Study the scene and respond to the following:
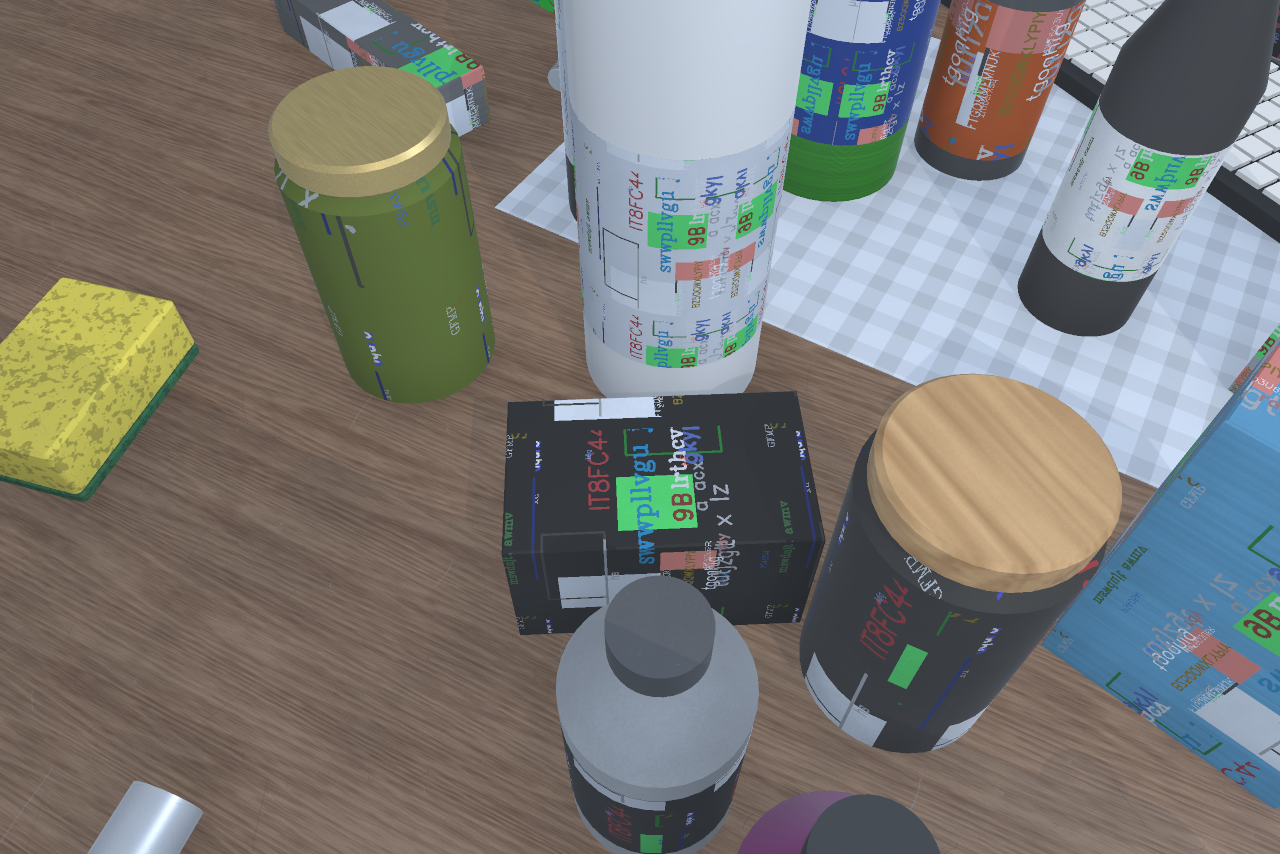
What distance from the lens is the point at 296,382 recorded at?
0.48 metres

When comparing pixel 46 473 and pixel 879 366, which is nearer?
pixel 46 473

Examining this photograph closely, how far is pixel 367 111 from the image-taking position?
37.8 cm

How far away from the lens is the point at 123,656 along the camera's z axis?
1.285ft

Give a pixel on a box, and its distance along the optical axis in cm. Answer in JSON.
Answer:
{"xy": [659, 505], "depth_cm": 35.4}

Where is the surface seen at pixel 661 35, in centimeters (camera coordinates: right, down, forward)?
(0.7, -12.5, 30.4)

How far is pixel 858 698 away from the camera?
34.1cm

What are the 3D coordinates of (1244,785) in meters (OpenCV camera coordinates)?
(0.229, 0.136, 0.359)

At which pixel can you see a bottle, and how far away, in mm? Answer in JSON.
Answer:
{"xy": [656, 717], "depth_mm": 262}

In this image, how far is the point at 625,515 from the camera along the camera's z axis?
351 mm

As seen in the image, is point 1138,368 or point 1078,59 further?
point 1078,59

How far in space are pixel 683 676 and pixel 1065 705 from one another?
0.21m

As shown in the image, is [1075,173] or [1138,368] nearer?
[1075,173]

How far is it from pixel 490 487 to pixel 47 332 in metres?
0.22

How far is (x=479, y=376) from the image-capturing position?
1.583 feet

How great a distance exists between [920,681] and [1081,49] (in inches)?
19.90

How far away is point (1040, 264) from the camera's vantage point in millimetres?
491

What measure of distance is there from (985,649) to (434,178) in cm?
26.7

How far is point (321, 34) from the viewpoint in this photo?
2.056ft
